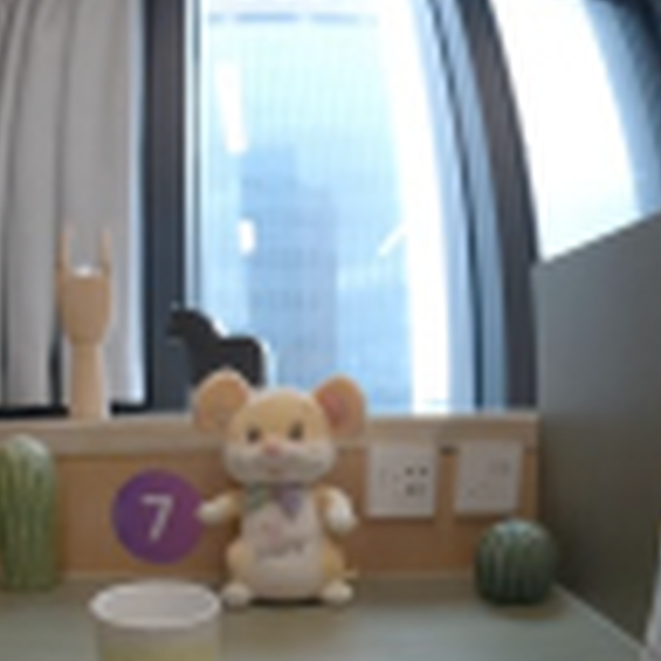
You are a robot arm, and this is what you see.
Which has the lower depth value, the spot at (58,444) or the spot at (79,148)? spot at (58,444)
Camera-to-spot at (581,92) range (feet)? 5.3
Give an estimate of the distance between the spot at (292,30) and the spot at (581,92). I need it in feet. 2.9
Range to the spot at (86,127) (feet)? 3.6
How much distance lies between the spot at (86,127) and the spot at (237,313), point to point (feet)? 1.8
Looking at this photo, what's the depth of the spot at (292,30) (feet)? 4.9
